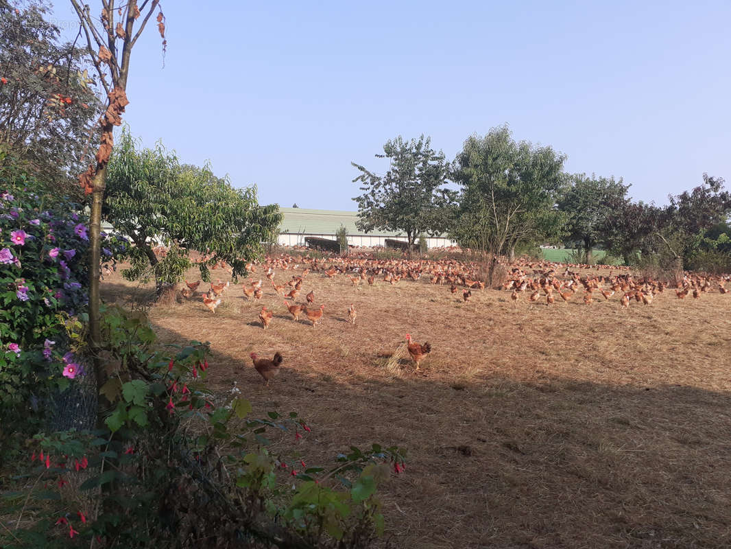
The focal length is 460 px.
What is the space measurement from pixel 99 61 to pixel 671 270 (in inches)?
902

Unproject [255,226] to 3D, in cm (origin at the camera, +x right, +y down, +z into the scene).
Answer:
(-273, -118, 1138)

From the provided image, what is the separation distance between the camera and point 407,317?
39.6 ft

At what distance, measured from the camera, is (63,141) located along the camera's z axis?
12.8 m

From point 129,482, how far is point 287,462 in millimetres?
2148

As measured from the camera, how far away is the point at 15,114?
11.1 m

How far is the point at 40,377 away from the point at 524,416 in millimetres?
4887

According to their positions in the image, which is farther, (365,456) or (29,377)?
(29,377)

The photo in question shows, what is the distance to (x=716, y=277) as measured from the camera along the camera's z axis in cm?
2055

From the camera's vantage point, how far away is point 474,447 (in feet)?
15.3

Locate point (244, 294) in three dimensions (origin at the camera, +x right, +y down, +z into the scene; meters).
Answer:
(-3.94, 0.66, 14.96)

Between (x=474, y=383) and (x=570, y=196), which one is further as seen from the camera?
(x=570, y=196)

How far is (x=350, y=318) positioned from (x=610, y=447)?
23.8 feet

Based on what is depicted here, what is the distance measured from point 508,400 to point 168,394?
5007mm

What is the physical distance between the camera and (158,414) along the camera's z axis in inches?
80.7

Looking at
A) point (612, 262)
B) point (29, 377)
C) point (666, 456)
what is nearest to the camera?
point (29, 377)

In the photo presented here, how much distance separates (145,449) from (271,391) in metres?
4.18

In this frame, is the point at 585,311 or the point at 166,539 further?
the point at 585,311

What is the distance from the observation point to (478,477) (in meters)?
4.08

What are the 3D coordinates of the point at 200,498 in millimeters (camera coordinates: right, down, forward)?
(-692, 940, 1927)

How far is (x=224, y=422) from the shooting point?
212 centimetres

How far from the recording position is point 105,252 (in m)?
4.53

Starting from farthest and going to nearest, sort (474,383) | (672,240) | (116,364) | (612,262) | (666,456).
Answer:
(612,262), (672,240), (474,383), (666,456), (116,364)
